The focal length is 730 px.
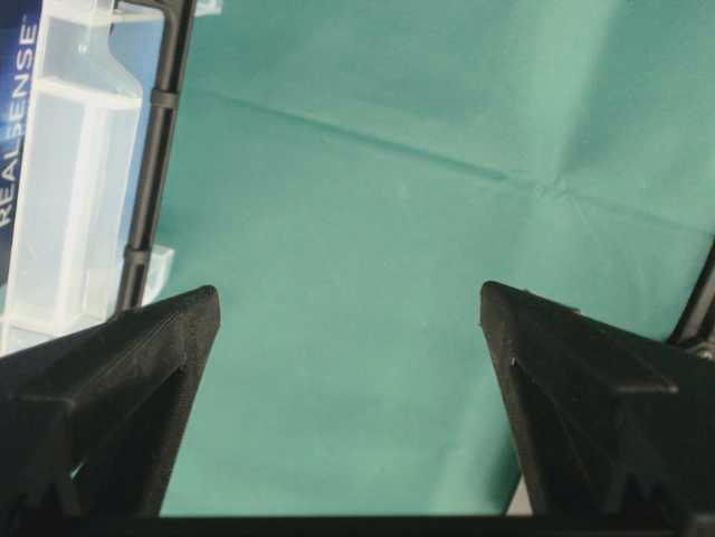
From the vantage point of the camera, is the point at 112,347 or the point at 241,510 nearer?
the point at 112,347

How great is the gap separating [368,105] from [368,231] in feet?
0.21

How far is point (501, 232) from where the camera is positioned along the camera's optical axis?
1.262 feet

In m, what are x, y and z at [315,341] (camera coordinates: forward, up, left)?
(0.411, -0.035, 0.021)

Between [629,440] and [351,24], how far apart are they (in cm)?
30.4

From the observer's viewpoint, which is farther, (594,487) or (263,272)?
(263,272)

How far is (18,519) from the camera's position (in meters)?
0.08

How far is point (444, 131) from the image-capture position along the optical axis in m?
0.37

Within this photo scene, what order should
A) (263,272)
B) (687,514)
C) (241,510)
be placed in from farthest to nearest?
(241,510)
(263,272)
(687,514)

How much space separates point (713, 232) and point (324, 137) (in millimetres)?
208

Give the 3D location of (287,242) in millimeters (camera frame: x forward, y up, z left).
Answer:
(393, 20, 35)

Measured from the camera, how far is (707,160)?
1.202 ft

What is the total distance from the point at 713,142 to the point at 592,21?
87mm

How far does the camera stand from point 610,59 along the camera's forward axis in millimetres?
354

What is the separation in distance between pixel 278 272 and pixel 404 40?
138 mm

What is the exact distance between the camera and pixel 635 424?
0.09 m

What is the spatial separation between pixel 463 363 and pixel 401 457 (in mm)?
71

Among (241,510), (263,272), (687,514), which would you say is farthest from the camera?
(241,510)

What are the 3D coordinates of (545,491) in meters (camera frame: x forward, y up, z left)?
(0.121, -0.035, -0.032)

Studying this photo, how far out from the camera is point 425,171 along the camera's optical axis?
1.235ft

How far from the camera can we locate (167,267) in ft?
1.30

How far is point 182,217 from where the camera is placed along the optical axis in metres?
0.39

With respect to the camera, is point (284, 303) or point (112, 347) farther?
point (284, 303)
